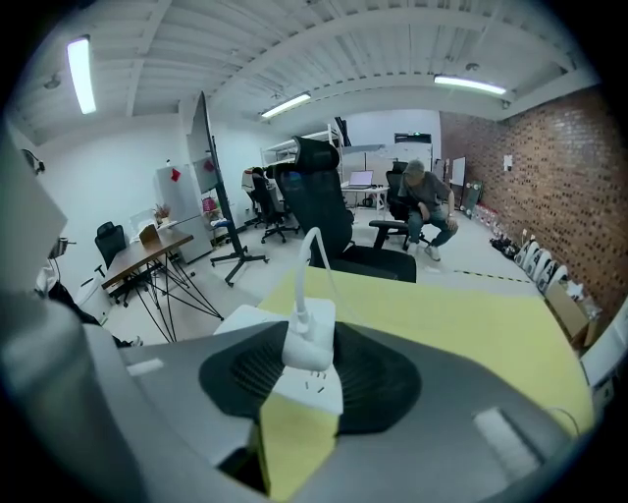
- Which has the lower depth value, pixel (423, 223) or pixel (346, 230)?
= pixel (346, 230)
- Could you estimate how much farther pixel (228, 281) is from the camera than pixel (381, 291)? I need it in feet. A rough figure will do.
= 4
- Checking: how far is pixel (210, 180) from pixel (412, 154)? I need it in feet. A rough figure will do.
= 14
- Next: pixel (254, 194) or pixel (412, 154), which is closer to the camera?
= pixel (254, 194)
- How far is pixel (346, 230) from pixel (423, 223)? I need it in feet. A rough figure will do.
= 4
- Depth to pixel (210, 180), please. I need it in feet. A rough figure will do.
= 3
- What's the as-the-crow-flies distance from pixel (254, 194) to pixel (228, 281)? I need it in feet. A rough figure will do.
= 5
